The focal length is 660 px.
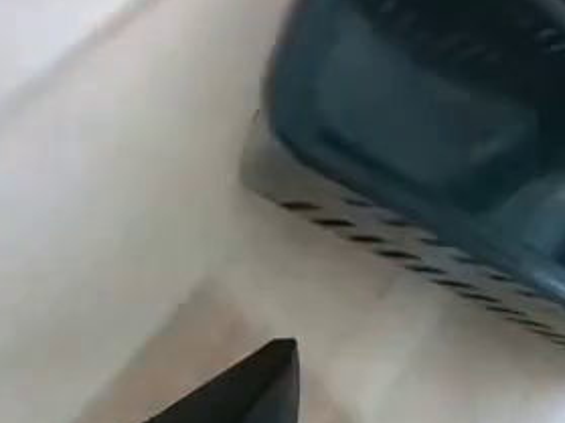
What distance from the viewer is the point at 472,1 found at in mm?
161

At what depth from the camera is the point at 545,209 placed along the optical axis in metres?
0.164

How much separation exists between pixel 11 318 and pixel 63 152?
0.096 ft

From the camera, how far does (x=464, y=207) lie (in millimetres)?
153

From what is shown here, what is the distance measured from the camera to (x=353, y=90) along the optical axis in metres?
0.146

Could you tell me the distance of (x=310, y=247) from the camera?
13.7 centimetres

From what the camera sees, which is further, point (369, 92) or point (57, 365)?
point (369, 92)

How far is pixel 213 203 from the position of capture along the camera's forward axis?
0.425ft

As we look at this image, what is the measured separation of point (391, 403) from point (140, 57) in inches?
3.41

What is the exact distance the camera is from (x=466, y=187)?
155 millimetres

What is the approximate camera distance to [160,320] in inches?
4.85

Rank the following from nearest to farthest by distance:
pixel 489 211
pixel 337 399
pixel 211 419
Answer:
pixel 211 419 → pixel 337 399 → pixel 489 211

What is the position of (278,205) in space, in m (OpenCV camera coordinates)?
(0.000, -0.001, 0.135)

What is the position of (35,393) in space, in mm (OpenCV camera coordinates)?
(-40, 30, 114)

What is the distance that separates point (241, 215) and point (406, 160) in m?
0.042

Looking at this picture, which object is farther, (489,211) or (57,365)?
(489,211)

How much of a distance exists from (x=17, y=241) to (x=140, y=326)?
0.025 metres

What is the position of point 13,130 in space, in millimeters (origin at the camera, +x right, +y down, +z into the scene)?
(-44, -13, 118)

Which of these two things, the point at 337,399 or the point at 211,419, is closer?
the point at 211,419

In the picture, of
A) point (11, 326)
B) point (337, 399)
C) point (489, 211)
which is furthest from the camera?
point (489, 211)

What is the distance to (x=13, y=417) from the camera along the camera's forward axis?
0.368 feet

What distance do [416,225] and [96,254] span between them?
0.056 m

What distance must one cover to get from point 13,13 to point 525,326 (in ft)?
0.410
